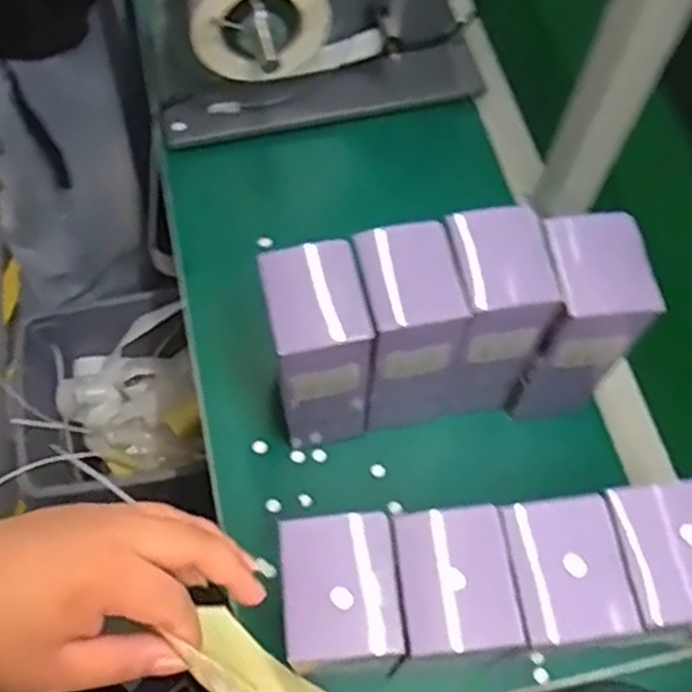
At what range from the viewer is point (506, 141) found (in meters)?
0.867

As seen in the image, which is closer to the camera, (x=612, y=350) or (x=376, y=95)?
(x=612, y=350)

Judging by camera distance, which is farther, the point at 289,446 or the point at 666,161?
the point at 666,161

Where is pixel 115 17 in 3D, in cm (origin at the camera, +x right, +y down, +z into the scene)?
(-27.7, -39.5, 94.6)

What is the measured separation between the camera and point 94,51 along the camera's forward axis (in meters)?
0.853

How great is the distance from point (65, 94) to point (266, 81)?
23.8cm

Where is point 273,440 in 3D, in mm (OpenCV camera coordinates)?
(-63, 82, 691)

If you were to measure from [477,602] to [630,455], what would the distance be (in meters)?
0.260

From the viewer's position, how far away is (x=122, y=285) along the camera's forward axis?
1.182 meters

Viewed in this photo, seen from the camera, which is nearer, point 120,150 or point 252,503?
point 252,503

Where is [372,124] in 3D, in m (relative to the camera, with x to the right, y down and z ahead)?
(0.028, -0.236, 0.851)

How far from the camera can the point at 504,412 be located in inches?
27.59

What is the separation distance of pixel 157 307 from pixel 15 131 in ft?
0.932

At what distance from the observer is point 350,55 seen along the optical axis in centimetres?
82.0

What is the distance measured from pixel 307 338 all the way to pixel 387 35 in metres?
0.425

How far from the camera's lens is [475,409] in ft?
2.284

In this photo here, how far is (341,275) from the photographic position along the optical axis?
544 mm

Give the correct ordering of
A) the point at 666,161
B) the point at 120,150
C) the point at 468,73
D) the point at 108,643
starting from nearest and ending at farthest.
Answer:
the point at 108,643, the point at 666,161, the point at 468,73, the point at 120,150

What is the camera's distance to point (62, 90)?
86.6cm

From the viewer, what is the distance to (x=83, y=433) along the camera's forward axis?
110.6 cm

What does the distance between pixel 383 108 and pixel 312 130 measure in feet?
0.267

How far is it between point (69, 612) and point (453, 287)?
325 mm

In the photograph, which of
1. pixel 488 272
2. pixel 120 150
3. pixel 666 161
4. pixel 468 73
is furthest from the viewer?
pixel 120 150
